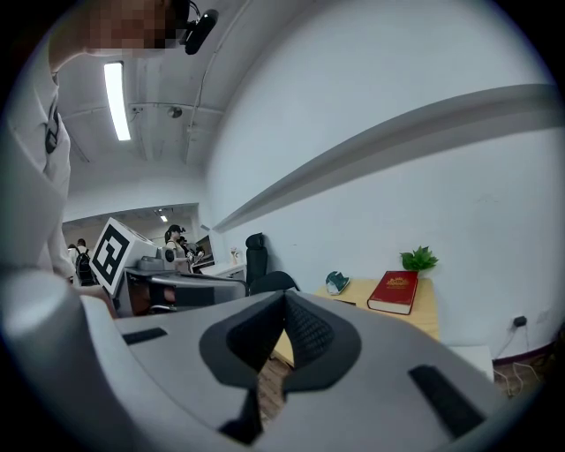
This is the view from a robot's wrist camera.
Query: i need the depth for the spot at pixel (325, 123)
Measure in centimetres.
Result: roughly 61 cm
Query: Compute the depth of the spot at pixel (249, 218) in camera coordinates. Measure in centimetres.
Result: roughly 172 cm
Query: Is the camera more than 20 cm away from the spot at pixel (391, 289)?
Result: yes
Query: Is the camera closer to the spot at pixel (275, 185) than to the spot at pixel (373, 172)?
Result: no
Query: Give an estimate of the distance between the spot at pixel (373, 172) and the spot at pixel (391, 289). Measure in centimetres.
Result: roughly 59 cm
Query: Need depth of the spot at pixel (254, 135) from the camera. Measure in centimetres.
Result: roughly 114 cm
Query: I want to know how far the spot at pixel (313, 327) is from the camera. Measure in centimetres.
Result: roughly 6 cm
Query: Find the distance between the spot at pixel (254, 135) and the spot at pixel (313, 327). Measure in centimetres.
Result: roughly 145 cm
